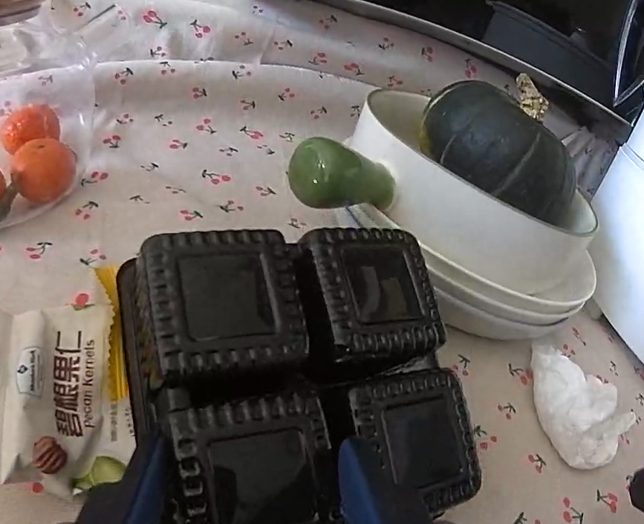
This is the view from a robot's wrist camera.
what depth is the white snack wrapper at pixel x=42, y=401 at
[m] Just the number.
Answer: 0.130
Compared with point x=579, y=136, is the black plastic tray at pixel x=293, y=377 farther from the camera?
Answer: No
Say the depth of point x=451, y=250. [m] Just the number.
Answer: 0.204
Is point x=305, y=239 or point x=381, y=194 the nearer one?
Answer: point x=305, y=239
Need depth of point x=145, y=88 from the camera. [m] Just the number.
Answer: 0.298
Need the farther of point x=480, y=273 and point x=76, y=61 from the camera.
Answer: point x=76, y=61
